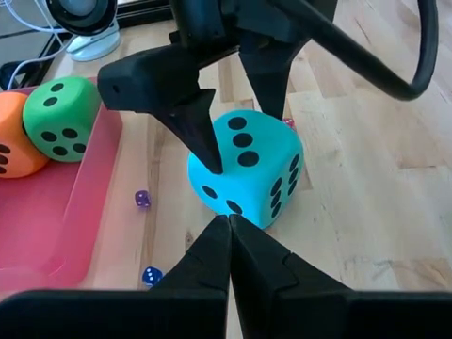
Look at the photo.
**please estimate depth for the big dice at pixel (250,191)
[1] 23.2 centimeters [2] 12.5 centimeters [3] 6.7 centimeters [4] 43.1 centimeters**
1

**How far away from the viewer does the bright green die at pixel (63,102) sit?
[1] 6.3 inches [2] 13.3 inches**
2

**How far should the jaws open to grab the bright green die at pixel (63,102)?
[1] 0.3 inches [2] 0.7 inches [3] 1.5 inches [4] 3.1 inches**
4

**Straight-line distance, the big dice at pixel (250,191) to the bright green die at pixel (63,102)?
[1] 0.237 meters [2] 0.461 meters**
1

